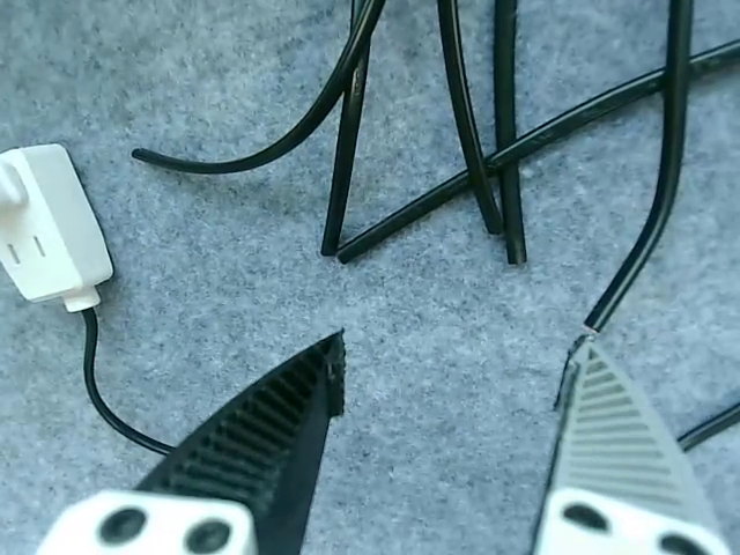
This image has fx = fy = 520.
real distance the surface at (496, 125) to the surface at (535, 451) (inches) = 4.2
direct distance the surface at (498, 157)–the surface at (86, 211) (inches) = 5.6
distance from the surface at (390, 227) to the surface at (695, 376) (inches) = 4.0
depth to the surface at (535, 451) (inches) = 6.9
